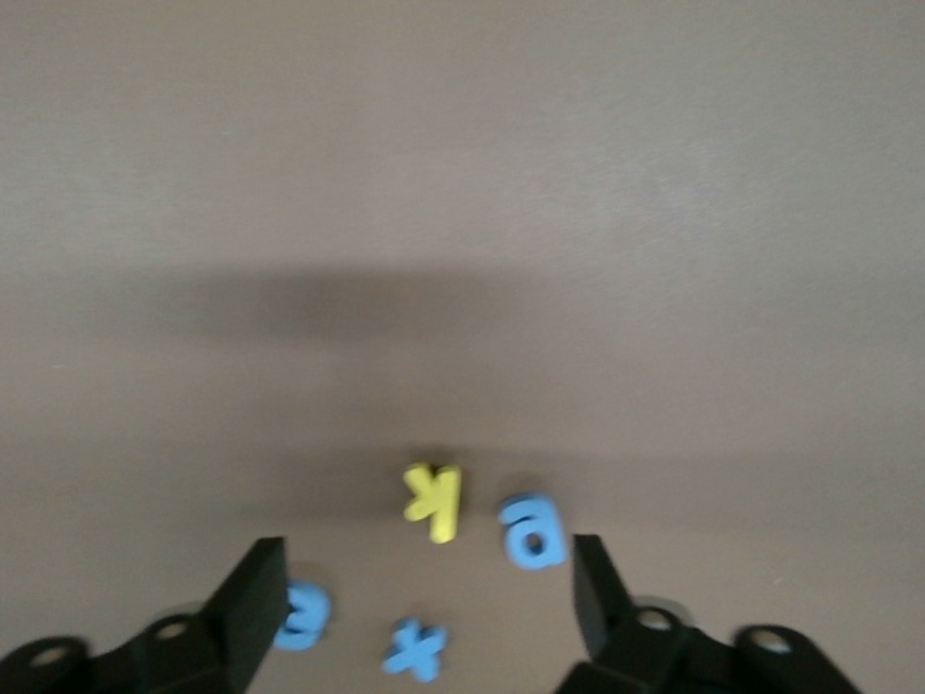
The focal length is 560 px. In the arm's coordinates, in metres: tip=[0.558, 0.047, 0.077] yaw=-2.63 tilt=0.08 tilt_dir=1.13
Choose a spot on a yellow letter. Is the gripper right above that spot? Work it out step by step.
Yellow letter: pixel (435, 499)
Going straight down, the gripper lands at: (451, 454)
Gap right in the image ≈ -0.007 m
Gap up in the image ≈ -0.018 m
Image right, in the arm's axes = (cos(yaw), sin(yaw)) = (cos(-2.63), sin(-2.63)) = (-0.872, -0.490)
Image up, in the arm's axes = (-sin(yaw), cos(yaw)) = (0.490, -0.872)
Move = gap right × image right + gap up × image up = -0.007 × (-0.872, -0.490) + (-0.018) × (0.490, -0.872) = (-0.003, 0.019) m
Goal = tip + move = (0.558, 0.047) + (-0.003, 0.019) = (0.555, 0.066) m
Length of the move = √((-0.003)² + 0.019²) = 0.019 m
Lined up (within 0.02 m)? 0.019 < 0.02, so yes
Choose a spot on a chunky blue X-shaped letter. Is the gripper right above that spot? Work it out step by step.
Chunky blue X-shaped letter: pixel (415, 649)
Going straight down, the gripper lands at: (451, 454)
Gap right in the image ≈ -0.019 m
Gap up in the image ≈ -0.093 m
Image right, in the arm's axes = (cos(yaw), sin(yaw)) = (cos(-2.63), sin(-2.63)) = (-0.872, -0.490)
Image up, in the arm's axes = (-sin(yaw), cos(yaw)) = (0.490, -0.872)
Move = gap right × image right + gap up × image up = -0.019 × (-0.872, -0.490) + (-0.093) × (0.490, -0.872) = (-0.029, 0.090) m
Goal = tip + move = (0.558, 0.047) + (-0.029, 0.090) = (0.529, 0.137) m
Length of the move = √((-0.029)² + 0.090²) = 0.095 m
Lined up (within 0.02 m)? 0.095 ≥ 0.02, so no
